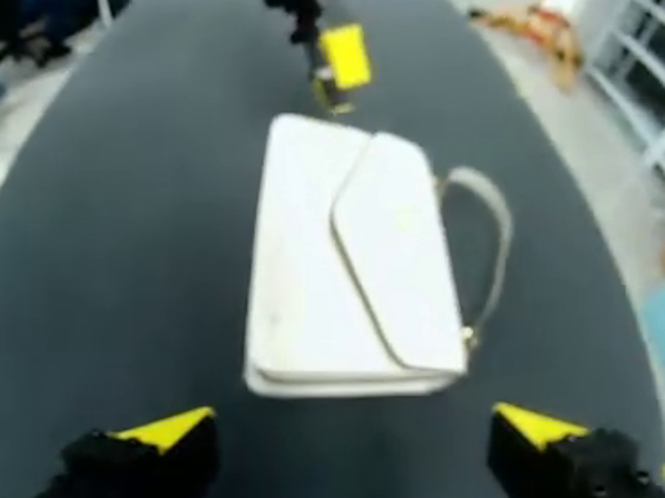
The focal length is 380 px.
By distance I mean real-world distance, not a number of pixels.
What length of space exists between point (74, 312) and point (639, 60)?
4.41 meters

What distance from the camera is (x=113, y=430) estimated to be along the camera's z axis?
20.1 centimetres

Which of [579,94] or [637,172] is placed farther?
[579,94]

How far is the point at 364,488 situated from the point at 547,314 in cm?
22.4

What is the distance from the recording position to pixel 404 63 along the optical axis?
0.51m

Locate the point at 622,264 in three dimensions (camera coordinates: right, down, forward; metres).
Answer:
(1.435, 0.052, 1.497)

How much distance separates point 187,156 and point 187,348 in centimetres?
18.6

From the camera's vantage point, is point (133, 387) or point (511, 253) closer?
point (133, 387)

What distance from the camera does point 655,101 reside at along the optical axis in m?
2.58

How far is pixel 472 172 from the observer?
391 millimetres

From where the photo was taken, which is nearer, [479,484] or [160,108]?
[479,484]

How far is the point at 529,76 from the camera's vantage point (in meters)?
2.36

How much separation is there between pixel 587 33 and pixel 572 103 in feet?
3.44

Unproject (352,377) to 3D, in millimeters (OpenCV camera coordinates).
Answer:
(10, 69, 197)

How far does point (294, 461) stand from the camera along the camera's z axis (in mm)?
214

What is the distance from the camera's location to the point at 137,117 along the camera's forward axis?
0.36 meters

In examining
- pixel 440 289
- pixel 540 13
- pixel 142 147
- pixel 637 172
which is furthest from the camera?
pixel 540 13

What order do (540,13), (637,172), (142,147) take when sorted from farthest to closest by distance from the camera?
(540,13) → (637,172) → (142,147)

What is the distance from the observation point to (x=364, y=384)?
0.21 metres

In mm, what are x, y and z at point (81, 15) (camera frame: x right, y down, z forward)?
(-1655, -1557, 1748)

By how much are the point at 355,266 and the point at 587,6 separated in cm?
367.5

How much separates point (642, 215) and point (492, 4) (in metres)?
2.00

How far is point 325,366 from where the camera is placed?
0.19 m
